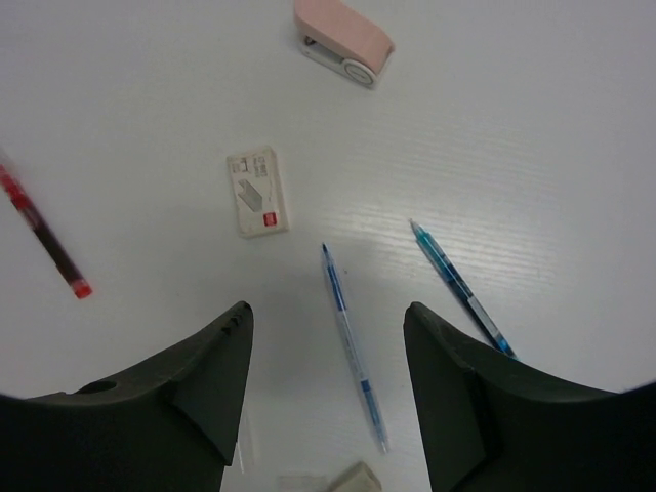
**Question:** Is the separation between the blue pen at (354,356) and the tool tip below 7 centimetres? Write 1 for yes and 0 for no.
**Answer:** 0

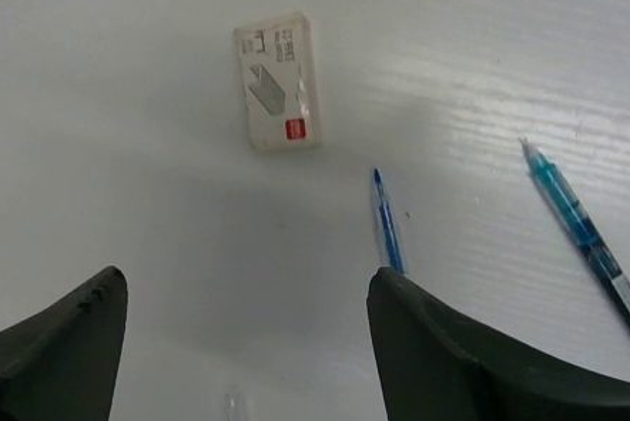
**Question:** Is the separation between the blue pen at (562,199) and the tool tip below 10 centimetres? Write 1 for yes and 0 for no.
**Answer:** 0

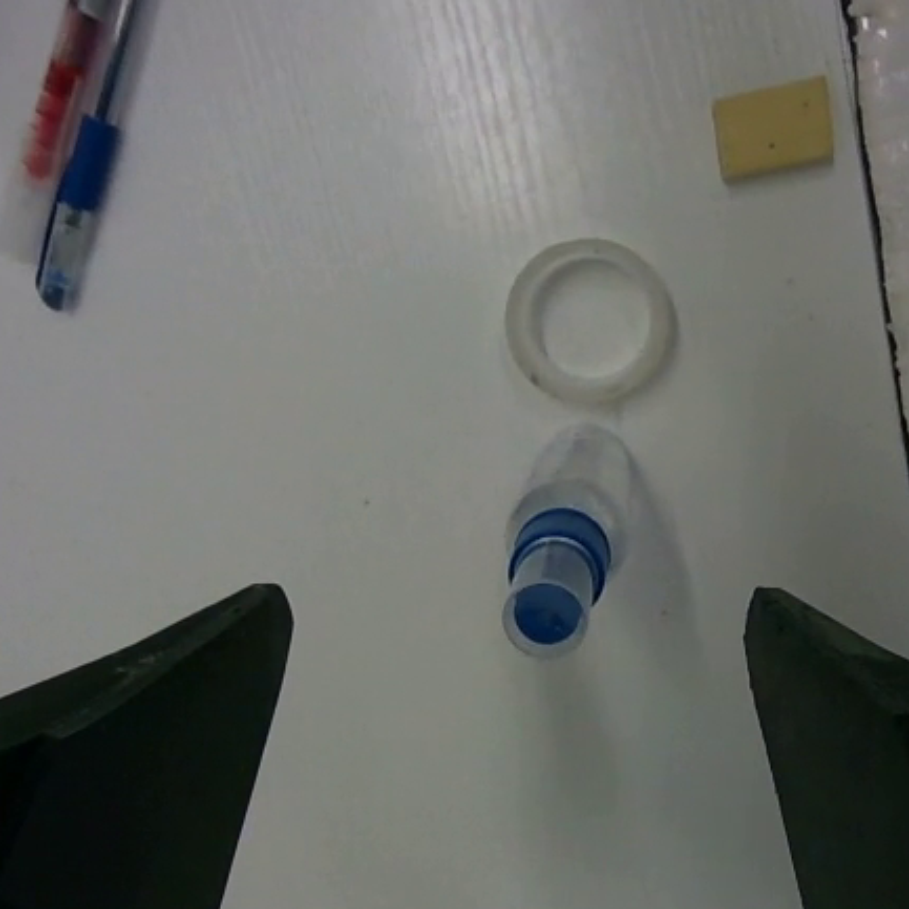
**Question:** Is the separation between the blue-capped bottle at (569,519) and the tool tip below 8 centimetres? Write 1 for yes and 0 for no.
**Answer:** 1

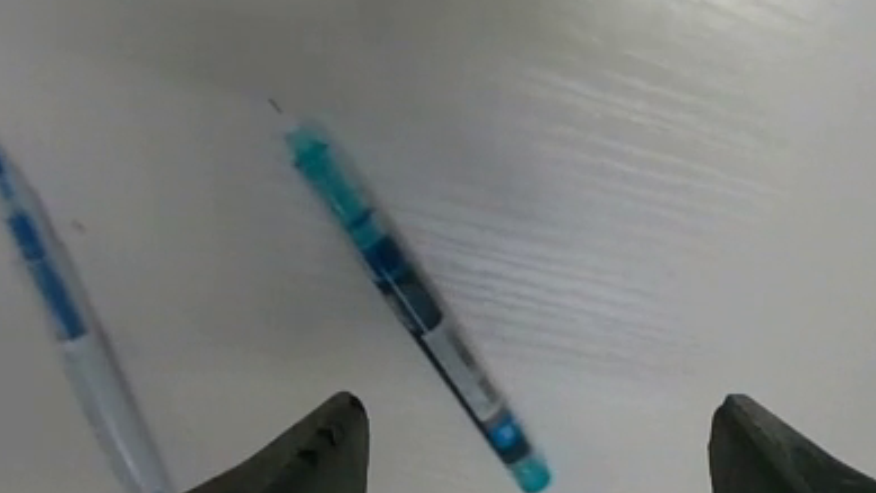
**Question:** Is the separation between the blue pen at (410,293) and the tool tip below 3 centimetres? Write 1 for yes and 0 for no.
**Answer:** 0

